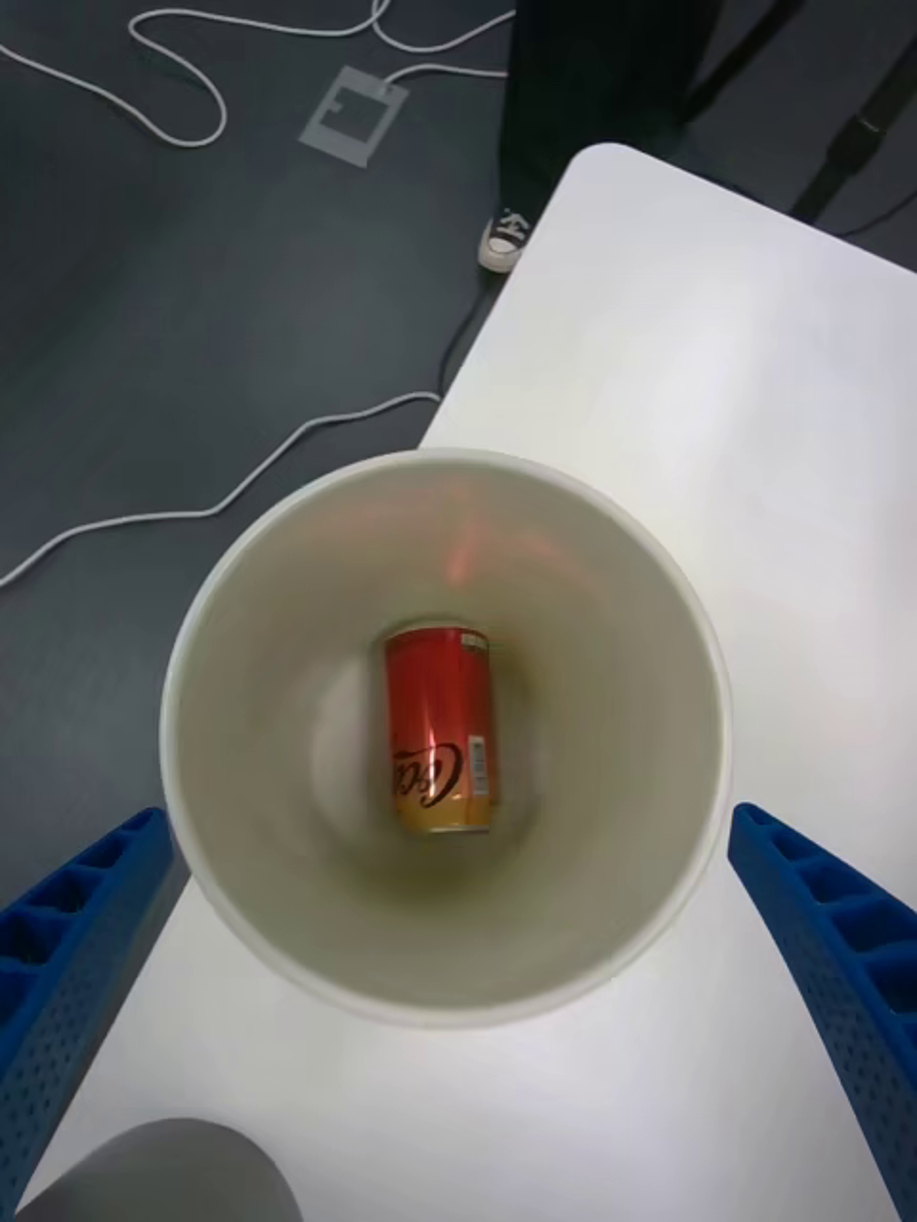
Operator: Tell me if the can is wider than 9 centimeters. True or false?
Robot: False.
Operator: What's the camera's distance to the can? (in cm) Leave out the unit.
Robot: 42.6
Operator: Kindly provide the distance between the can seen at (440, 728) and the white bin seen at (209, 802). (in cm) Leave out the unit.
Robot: 17.2
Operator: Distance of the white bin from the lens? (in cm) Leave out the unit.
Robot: 27.5
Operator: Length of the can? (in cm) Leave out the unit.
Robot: 11.8
